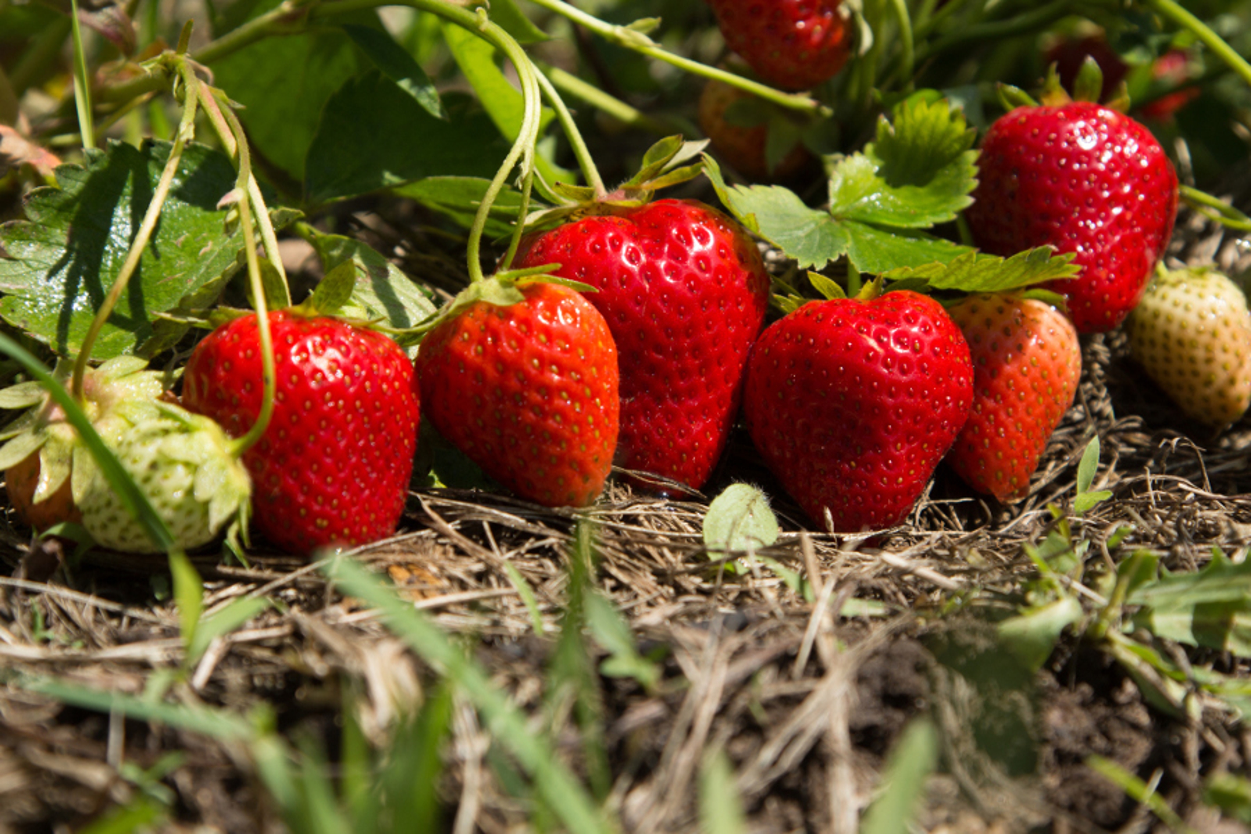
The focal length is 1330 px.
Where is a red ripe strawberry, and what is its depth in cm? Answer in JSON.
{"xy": [669, 323], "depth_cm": 20.0}
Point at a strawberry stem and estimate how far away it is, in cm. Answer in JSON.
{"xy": [255, 292], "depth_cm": 17.2}
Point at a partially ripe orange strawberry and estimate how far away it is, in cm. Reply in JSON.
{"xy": [527, 392], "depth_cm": 18.5}
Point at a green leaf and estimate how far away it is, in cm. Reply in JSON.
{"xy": [394, 140], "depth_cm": 23.4}
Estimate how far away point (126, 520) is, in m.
0.170
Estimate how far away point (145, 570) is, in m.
0.180
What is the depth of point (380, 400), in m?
0.181
